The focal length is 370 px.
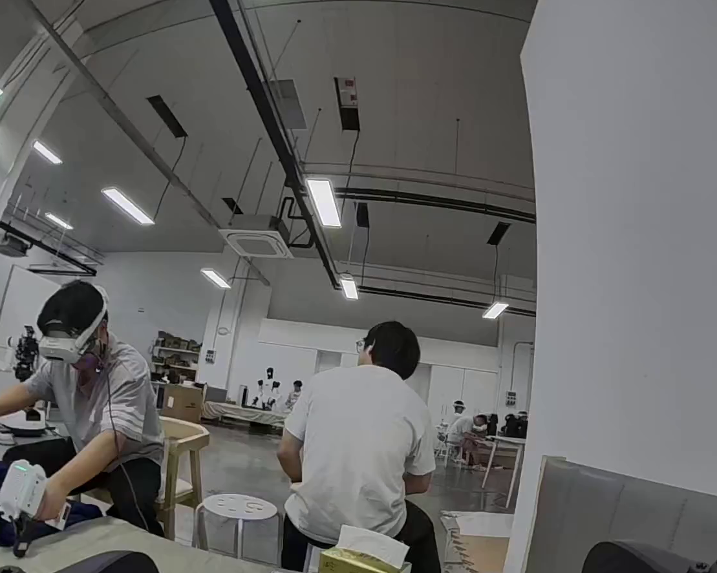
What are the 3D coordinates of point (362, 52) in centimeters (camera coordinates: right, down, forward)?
(2.6, -324.6, 450.6)

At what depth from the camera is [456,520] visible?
8.453 ft

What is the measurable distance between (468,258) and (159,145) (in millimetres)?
7997

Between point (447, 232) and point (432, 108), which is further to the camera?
point (447, 232)

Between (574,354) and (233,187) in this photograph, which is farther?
(233,187)

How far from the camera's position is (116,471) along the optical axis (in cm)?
100.1

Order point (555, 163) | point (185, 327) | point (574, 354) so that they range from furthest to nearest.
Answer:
point (185, 327), point (555, 163), point (574, 354)

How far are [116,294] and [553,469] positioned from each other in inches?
492.66

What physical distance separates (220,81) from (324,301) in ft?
20.327

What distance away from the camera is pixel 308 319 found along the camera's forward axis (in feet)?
32.142

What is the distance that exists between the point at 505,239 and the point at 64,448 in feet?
30.040

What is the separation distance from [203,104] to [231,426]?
6668mm

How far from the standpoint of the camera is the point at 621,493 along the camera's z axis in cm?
46.0

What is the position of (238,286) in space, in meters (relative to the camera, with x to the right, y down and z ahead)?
(-3.402, -0.086, 10.186)

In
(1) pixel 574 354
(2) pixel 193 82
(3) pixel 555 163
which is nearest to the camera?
(1) pixel 574 354

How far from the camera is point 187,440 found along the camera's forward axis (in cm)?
129.3

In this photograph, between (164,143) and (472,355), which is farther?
(472,355)

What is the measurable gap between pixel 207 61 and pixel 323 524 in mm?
6028

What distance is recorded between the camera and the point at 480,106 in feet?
16.546

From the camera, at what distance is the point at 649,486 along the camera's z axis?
0.408 meters

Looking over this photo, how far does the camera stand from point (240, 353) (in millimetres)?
9543

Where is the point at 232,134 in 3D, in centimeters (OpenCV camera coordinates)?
(-232.3, -293.4, 643.0)

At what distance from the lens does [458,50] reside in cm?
416.4
